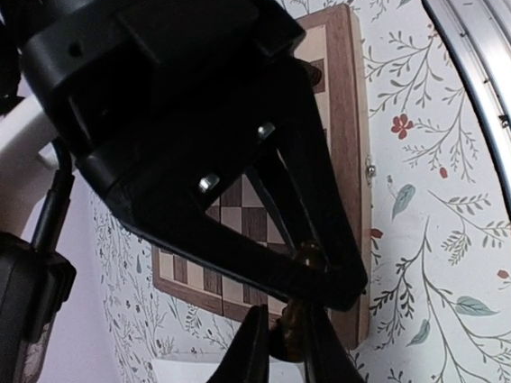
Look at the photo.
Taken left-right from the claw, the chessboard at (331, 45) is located 3.7 centimetres right.
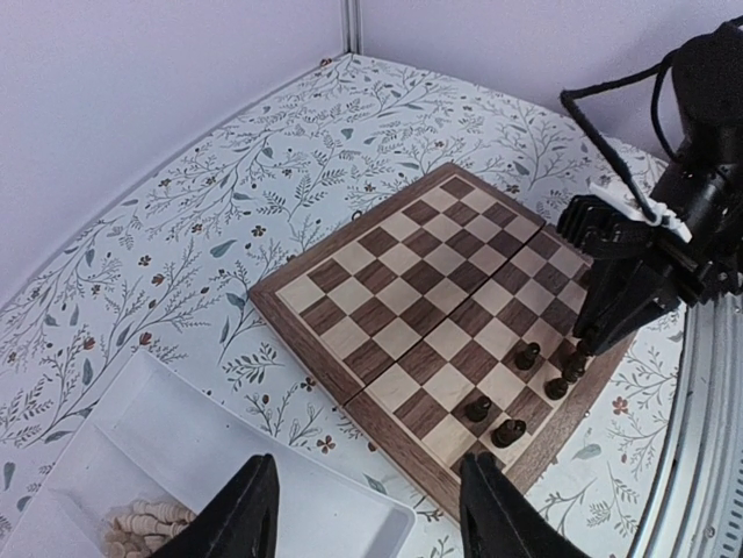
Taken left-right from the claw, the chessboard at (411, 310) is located 3.6 centimetres right.
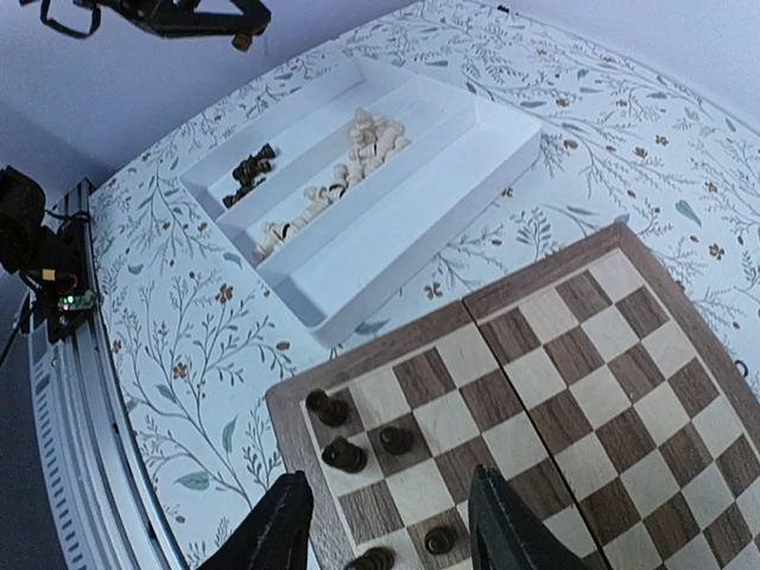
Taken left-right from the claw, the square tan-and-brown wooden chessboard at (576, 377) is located 11.4 centimetres right.
